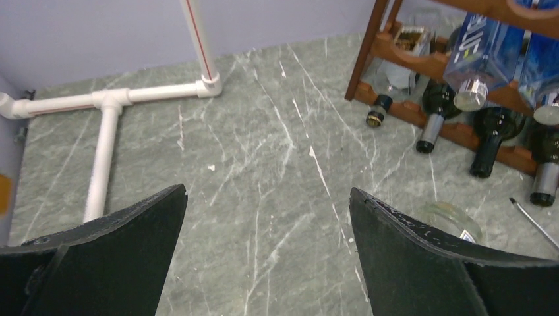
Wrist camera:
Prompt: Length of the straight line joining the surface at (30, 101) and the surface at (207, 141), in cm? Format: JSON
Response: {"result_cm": 34.4}

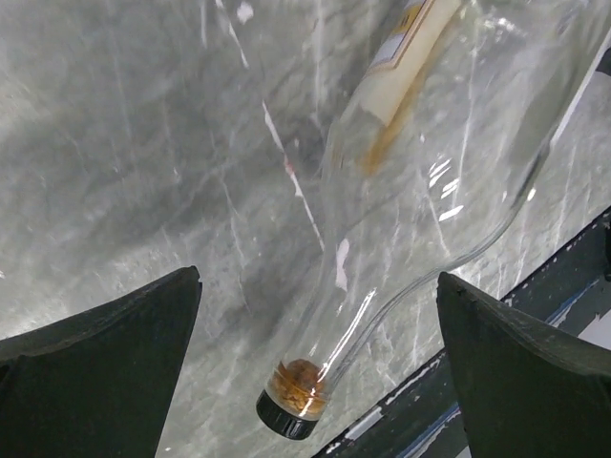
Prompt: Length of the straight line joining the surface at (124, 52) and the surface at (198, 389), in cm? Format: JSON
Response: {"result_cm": 16.3}

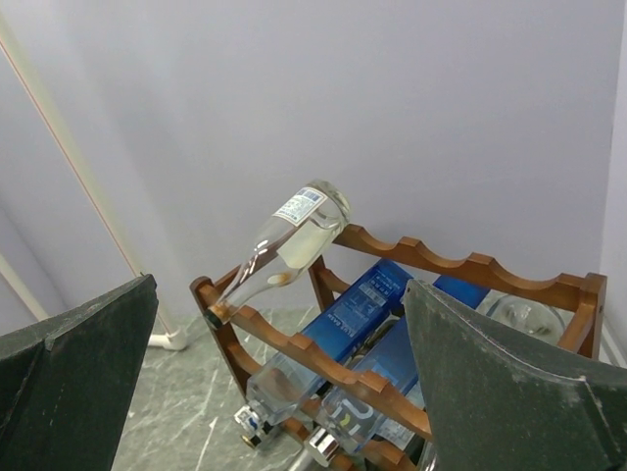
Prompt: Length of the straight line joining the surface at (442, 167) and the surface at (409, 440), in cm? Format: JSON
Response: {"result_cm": 43.5}

